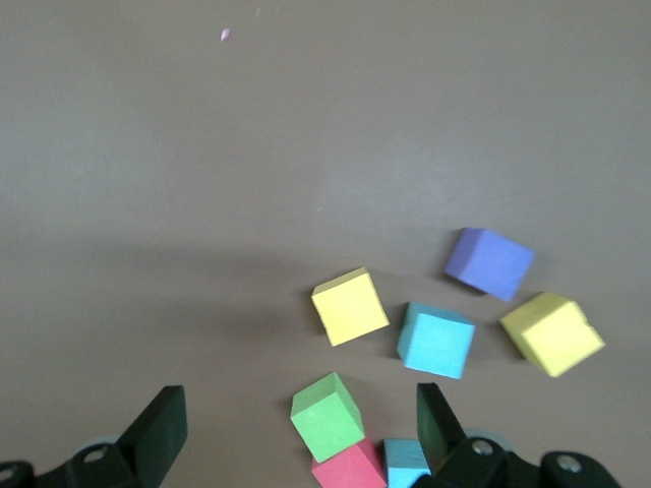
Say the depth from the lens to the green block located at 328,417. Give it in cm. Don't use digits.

Forty-one centimetres

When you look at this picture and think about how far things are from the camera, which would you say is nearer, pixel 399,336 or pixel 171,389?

Pixel 171,389

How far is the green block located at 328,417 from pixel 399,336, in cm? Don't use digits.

Twelve centimetres

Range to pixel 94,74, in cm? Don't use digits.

Forty-six centimetres

